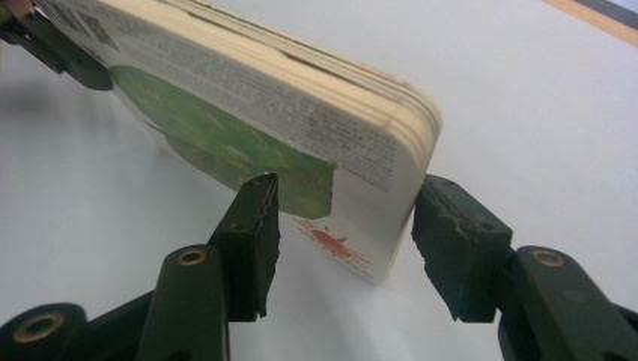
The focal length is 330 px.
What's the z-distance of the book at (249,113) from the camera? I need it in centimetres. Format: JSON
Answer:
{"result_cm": 9.2}
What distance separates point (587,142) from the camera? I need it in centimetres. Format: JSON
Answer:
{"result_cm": 22.2}
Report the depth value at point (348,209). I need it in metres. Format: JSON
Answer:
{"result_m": 0.104}
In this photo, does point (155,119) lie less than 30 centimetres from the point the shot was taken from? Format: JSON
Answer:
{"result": true}
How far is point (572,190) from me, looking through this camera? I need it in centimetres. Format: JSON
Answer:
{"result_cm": 20.1}
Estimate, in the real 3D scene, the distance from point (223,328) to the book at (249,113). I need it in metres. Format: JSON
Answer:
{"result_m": 0.059}
